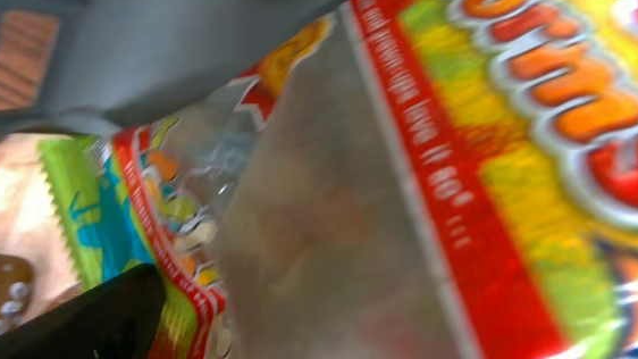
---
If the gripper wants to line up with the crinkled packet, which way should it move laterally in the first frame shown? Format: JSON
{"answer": "left"}
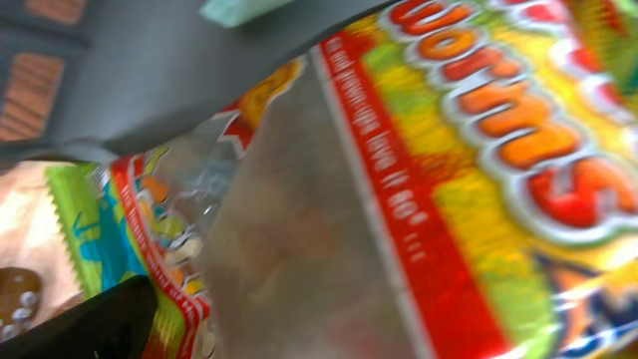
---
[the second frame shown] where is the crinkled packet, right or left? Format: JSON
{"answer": "left"}
